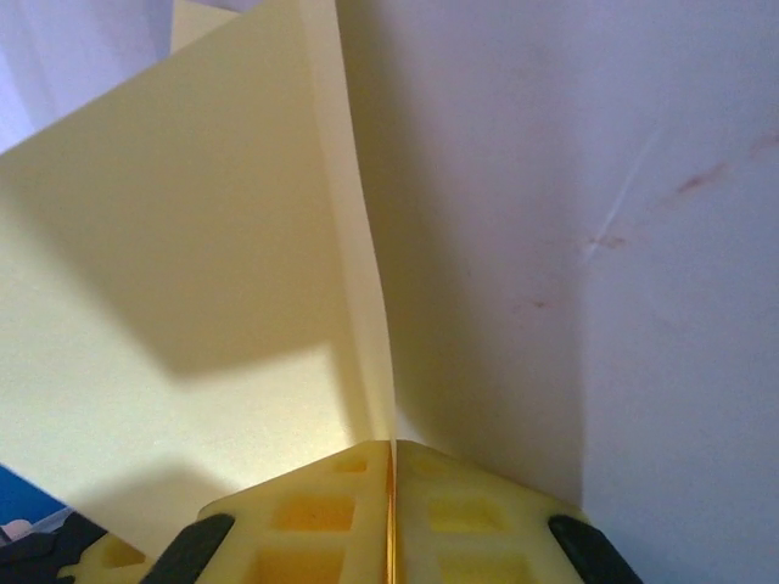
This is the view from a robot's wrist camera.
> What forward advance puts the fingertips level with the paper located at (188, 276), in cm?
2
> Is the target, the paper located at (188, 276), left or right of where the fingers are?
left
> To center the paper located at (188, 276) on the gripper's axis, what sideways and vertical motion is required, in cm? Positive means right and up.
-4, 3
